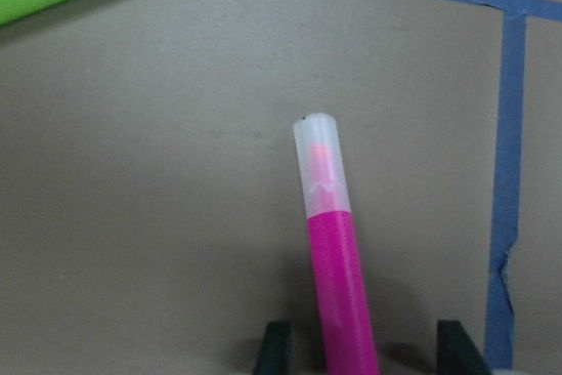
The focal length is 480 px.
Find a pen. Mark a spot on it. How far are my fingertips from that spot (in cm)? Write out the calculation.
Where the fingertips would meet: at (364, 349), depth ≈ 16.0 cm
Pen: at (353, 372), depth ≈ 14.3 cm
Forward = object depth - fingertip depth = 14.3 - 16.0 = -1.7 cm
Right of the fingertips ≈ -0.5 cm
Down from the fingertips ≈ 0.1 cm
Distance = sqrt(forward^2 + right^2 + down^2) = sqrt((-1.7)^2 + (-0.5)^2 + 0.1^2) = 1.8 cm
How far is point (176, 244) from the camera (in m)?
0.164
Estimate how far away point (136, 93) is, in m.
0.179
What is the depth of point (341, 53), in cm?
19.1
